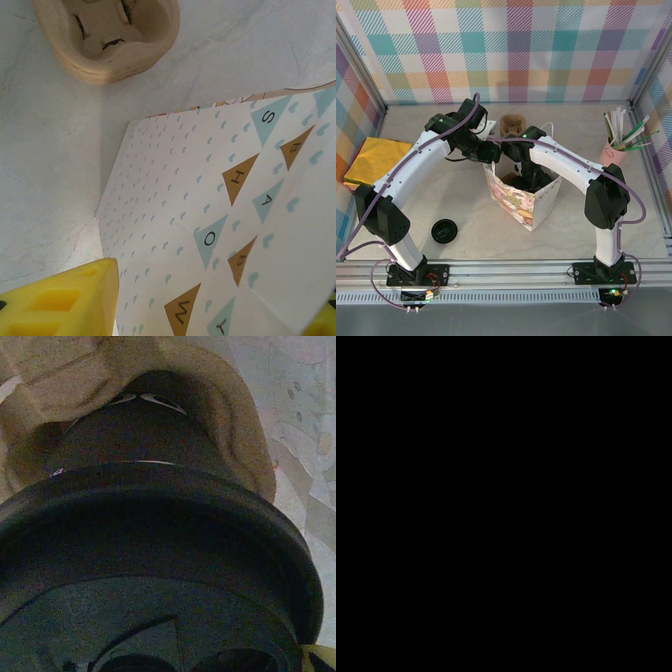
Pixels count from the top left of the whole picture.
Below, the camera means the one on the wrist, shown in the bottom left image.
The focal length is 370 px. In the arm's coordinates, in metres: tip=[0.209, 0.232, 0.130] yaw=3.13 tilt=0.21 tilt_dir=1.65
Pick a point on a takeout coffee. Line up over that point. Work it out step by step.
Takeout coffee: at (133, 610)
Where the gripper would land: (134, 664)
Offset right in the image: about 0.001 m
Offset up in the image: about 0.030 m
Image right, in the arm's axes = (cos(yaw), sin(yaw)) = (cos(3.13), sin(3.13)) = (-1.000, 0.012)
Image up, in the arm's axes = (-sin(yaw), cos(yaw)) = (-0.012, -1.000)
Move = offset right * image right + offset up * image up = 0.001 * (-1.000, 0.012) + 0.030 * (-0.012, -1.000) = (-0.001, -0.030) m
New position = tip + move = (0.209, 0.232) + (-0.001, -0.030) = (0.208, 0.202) m
Length of the move = sqrt((-0.001)^2 + (-0.030)^2) = 0.030 m
Lined up before the move (within 0.02 m)? 0.030 >= 0.02, so no
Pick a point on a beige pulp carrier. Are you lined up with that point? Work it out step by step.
Beige pulp carrier: at (69, 365)
Where the gripper would land: (134, 664)
Offset right in the image: about -0.018 m
Offset up in the image: about 0.054 m
Image right, in the arm's axes = (cos(yaw), sin(yaw)) = (cos(3.13), sin(3.13)) = (-1.000, 0.012)
Image up, in the arm's axes = (-sin(yaw), cos(yaw)) = (-0.012, -1.000)
Move = offset right * image right + offset up * image up = -0.018 * (-1.000, 0.012) + 0.054 * (-0.012, -1.000) = (0.017, -0.054) m
New position = tip + move = (0.209, 0.232) + (0.017, -0.054) = (0.226, 0.178) m
Length of the move = sqrt(0.017^2 + (-0.054)^2) = 0.057 m
Lined up (within 0.02 m)? 0.057 >= 0.02, so no
